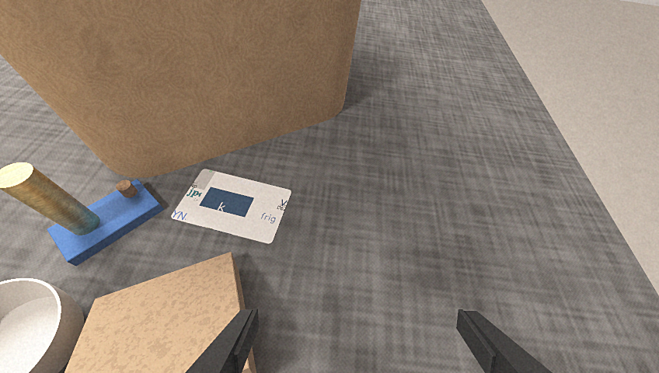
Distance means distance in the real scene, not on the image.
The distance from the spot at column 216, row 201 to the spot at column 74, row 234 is 4 inches.
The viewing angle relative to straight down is 35 degrees.
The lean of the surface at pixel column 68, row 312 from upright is 4 degrees.
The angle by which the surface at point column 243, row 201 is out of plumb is 90 degrees.
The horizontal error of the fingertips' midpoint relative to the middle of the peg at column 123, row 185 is 8 inches.
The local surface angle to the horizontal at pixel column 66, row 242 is 0 degrees.
